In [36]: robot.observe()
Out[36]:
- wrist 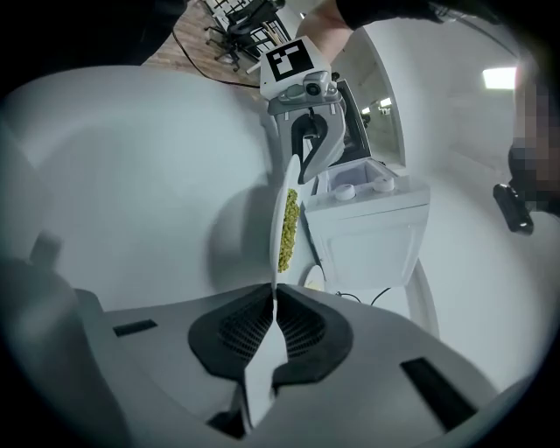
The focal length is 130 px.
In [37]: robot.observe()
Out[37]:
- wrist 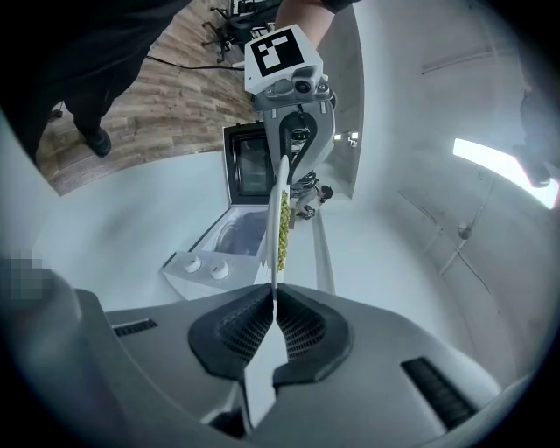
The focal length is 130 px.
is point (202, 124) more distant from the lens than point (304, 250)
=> No
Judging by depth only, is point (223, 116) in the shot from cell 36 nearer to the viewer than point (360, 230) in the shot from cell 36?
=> Yes
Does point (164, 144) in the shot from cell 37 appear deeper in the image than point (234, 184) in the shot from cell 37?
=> Yes
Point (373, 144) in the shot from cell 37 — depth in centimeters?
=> The camera is 188.2cm from point (373, 144) in the shot from cell 37.
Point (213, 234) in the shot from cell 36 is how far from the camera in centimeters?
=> Looks like 10.3cm.
